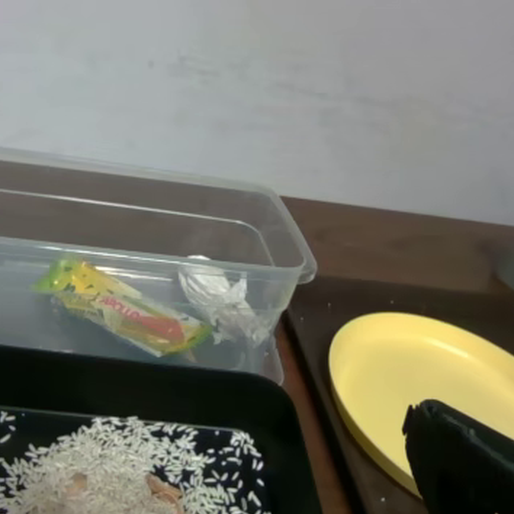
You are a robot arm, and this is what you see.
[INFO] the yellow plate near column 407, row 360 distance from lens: 37.8cm
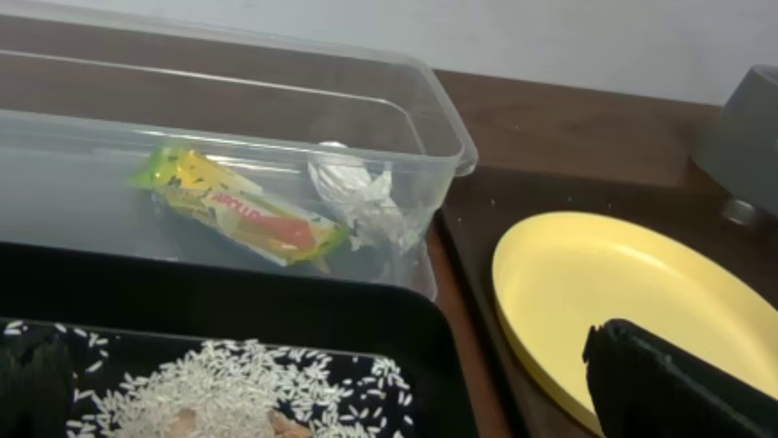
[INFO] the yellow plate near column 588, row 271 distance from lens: 37.9cm
